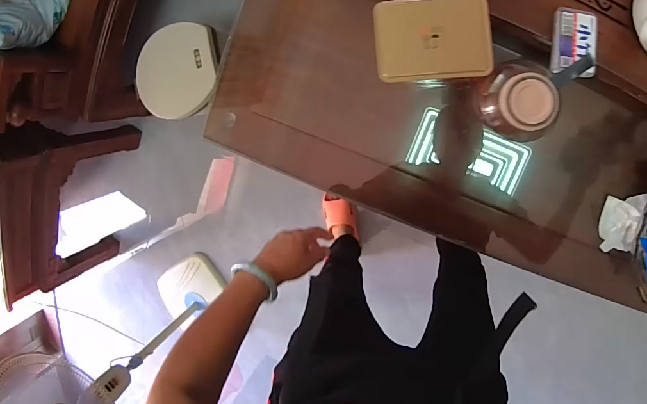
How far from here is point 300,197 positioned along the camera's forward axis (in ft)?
4.293

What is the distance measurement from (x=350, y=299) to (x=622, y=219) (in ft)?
1.747

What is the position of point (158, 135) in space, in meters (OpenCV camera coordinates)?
(-0.613, -0.230, 1.339)

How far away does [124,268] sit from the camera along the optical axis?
1699mm

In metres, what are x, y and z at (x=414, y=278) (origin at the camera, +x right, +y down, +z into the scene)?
(0.271, 0.234, 1.160)

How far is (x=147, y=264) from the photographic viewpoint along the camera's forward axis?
1.574 m

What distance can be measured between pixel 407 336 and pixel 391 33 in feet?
3.101

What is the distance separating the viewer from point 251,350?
4.744 ft

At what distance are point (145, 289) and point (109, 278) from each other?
0.357 metres

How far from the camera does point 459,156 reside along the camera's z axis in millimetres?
1132

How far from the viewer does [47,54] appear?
879 millimetres

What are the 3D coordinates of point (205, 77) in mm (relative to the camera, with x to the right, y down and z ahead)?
(-286, -285, 863)

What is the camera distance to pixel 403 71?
40.7 cm

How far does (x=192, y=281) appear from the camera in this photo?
1.424 metres

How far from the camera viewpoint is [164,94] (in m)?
0.885
